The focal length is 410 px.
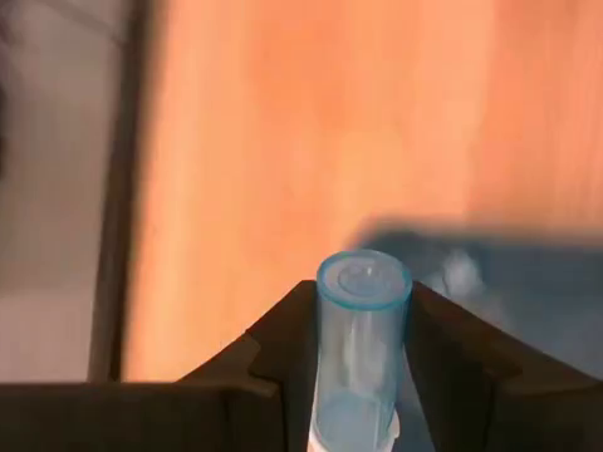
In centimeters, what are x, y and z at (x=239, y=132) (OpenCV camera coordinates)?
(-5.2, -7.9, 34.8)

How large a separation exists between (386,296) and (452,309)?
0.050ft

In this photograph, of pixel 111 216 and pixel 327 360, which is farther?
pixel 111 216

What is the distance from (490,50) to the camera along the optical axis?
256 millimetres

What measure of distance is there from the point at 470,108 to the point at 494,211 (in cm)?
7.0

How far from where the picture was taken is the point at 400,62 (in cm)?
28.4

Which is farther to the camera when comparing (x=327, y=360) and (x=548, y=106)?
(x=548, y=106)

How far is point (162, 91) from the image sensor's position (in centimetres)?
39.0

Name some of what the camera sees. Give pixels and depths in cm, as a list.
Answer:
- small pale-blue bottle (359, 339): 9.5 cm

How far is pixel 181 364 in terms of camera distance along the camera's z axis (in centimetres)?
37.4

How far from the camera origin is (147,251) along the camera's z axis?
0.40 m

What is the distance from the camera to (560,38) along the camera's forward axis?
9.34 inches

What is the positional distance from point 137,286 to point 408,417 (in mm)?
276

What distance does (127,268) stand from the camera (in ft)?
1.32

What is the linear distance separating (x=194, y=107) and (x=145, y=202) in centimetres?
10.3

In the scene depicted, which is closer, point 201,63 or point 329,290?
point 329,290

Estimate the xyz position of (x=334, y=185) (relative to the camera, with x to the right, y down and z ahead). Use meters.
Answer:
(0.025, -0.031, 0.306)

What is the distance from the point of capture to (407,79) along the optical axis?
0.922 ft
